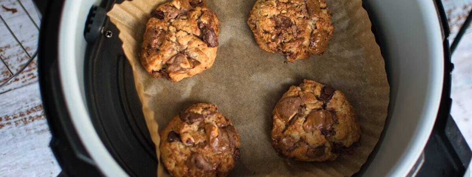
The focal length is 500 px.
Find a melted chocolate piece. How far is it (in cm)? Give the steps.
Position in the image: (320, 120)
Edge pixels: (303, 125), (335, 116)
Size in the image = sqrt((335 - 303)^2 + (125 - 116)^2) = 33 px
True size ≈ 2.6 cm
Distance from the camera = focal length * true size / size in the image = 500 * 2.6 / 33 = 39.4 cm
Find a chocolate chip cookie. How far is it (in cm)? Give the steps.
Position in the image: (313, 123)
Edge pixels: (273, 125), (356, 120)
Size in the image = sqrt((356 - 273)^2 + (125 - 120)^2) = 83 px
True size ≈ 6.4 cm
Distance from the camera = focal length * true size / size in the image = 500 * 6.4 / 83 = 38.6 cm
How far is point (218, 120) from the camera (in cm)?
37.9
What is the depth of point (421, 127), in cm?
32.7
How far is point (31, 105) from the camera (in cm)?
44.7
